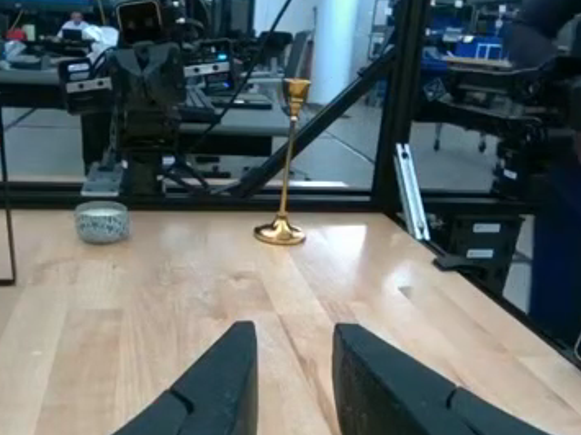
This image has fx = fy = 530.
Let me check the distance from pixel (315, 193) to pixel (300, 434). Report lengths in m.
About 0.542 metres.
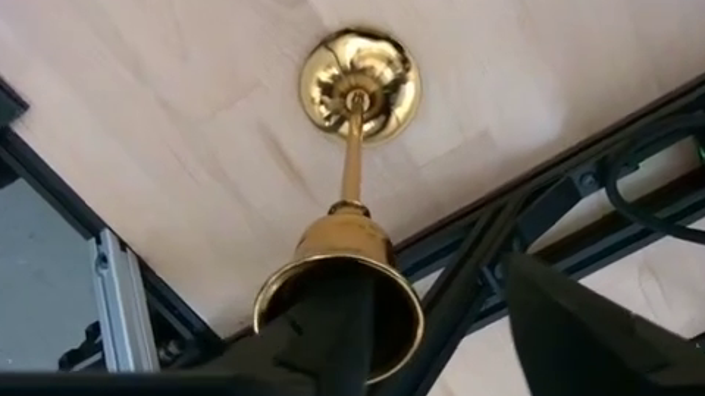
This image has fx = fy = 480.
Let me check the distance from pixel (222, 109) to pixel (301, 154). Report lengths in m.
About 0.053 metres.
